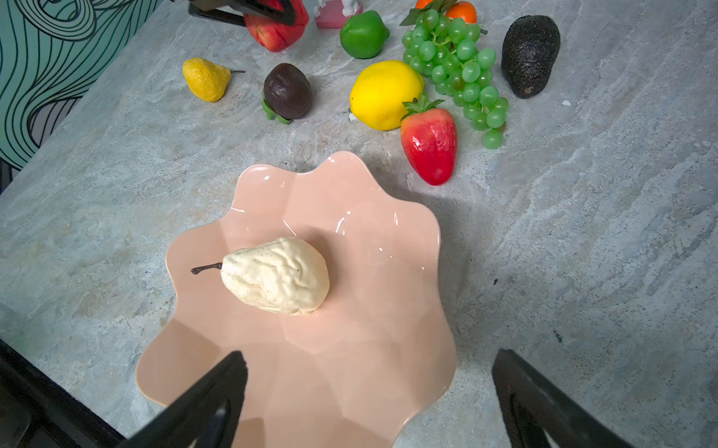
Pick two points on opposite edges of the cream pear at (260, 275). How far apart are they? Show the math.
Physical size: about 4.8 cm
Opposite edges: (260, 245), (260, 308)
Size in pixels = 308 - 245 = 63 px
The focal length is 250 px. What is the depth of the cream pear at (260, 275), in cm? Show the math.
Distance from the camera = focal length * physical size / size in pixels = 250 * 4.8 / 63 = 19.0 cm
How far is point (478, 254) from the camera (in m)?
0.24
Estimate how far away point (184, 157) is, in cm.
36.9
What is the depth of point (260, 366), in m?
0.23
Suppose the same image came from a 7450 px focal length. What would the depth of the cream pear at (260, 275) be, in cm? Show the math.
Distance from the camera = focal length * physical size / size in pixels = 7450 * 4.8 / 63 = 567.6 cm
